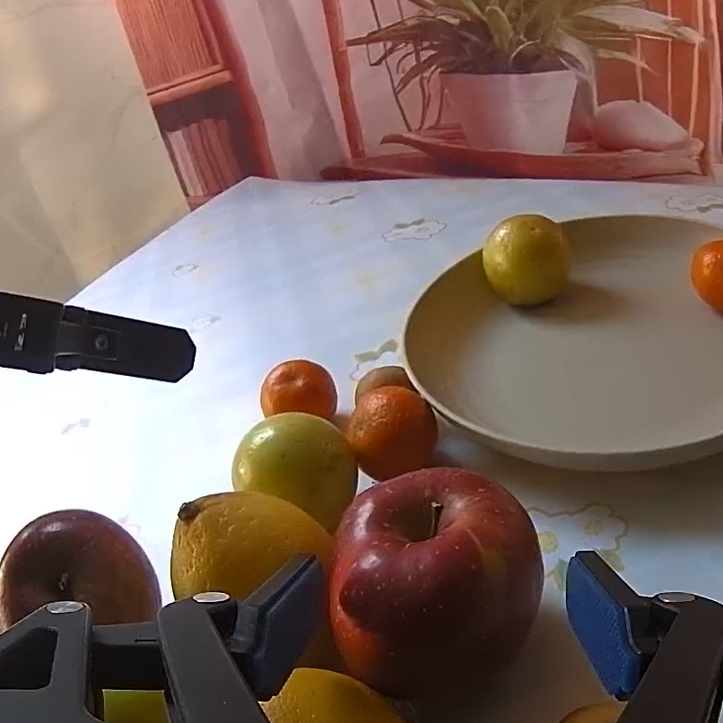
At a constant speed, which of the yellow-green fruit near (527, 253) or the dark red apple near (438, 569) would the camera reach sooner if heading straight for it?
=> the dark red apple
Relative to the dark red apple, does the yellow-green fruit near (527, 253) belong to the foreground or the background of the shot?
=> the background
Which of the image's two halves, left or right, should you print if you want the yellow-green fruit near (527, 253) out of the print?
=> left
